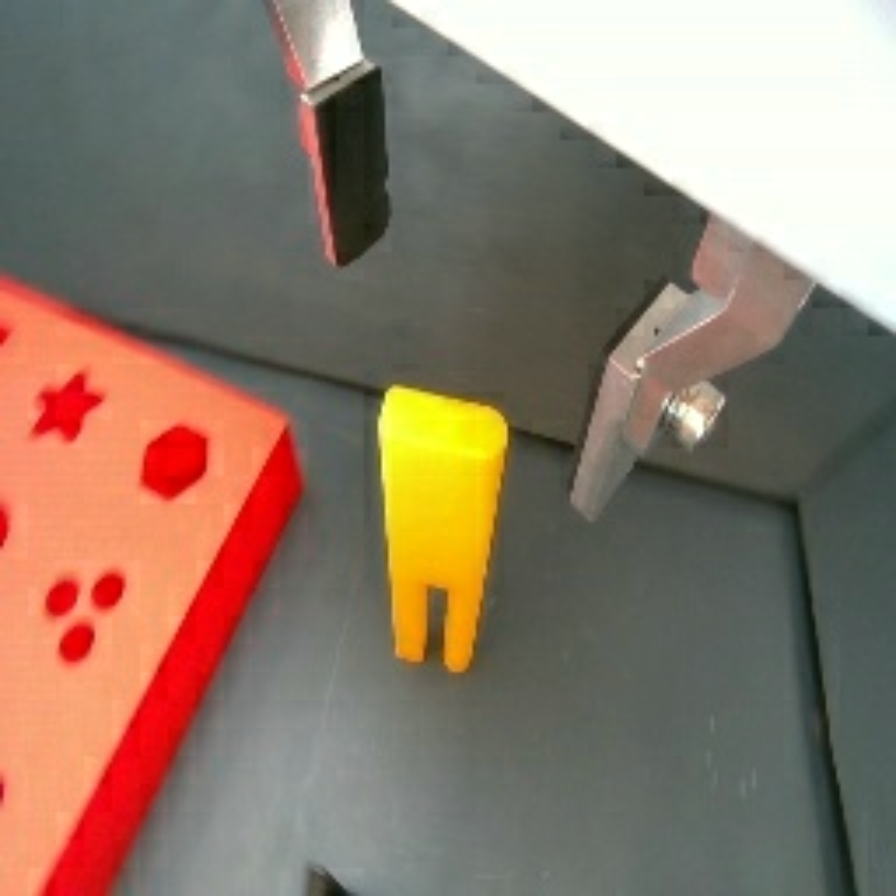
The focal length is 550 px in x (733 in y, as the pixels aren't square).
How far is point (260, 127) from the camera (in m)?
0.343
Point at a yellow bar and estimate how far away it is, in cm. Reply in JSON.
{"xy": [442, 460], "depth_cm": 16.8}
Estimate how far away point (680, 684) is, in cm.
28.7
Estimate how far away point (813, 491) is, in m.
0.324
